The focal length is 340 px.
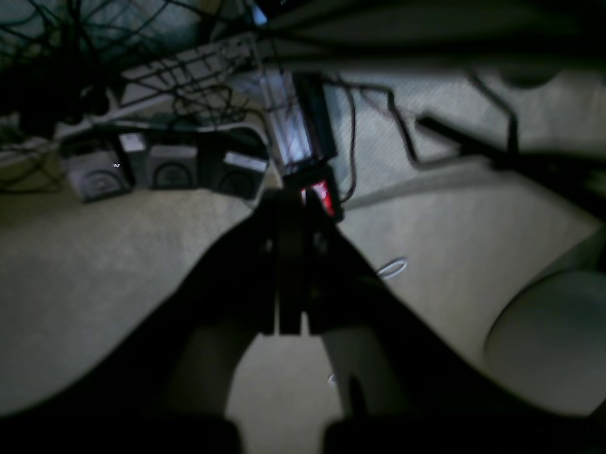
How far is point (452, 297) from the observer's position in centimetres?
106.3

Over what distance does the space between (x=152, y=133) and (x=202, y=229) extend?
225mm

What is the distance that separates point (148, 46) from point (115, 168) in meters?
0.22

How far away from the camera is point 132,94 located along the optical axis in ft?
1.90

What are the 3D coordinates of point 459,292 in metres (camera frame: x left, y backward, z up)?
(-0.472, -1.062, -0.201)

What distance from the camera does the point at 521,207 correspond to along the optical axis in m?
0.98

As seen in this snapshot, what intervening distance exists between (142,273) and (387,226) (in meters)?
0.60

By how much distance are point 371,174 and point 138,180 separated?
50.6cm

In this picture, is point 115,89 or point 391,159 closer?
point 115,89

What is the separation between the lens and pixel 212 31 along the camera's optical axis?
1.969 ft

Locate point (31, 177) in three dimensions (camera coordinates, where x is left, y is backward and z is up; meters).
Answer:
(0.503, -0.607, 0.092)

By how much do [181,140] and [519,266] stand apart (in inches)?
40.91

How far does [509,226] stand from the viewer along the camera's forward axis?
3.281 feet

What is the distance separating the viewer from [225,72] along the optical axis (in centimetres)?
60.0

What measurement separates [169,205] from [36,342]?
1.471ft

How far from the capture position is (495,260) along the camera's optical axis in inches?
41.04

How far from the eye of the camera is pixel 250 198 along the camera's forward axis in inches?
27.97

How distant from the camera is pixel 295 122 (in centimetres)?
64.3

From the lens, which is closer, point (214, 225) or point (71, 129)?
point (71, 129)

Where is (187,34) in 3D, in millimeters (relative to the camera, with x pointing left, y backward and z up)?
(203, -594, 339)
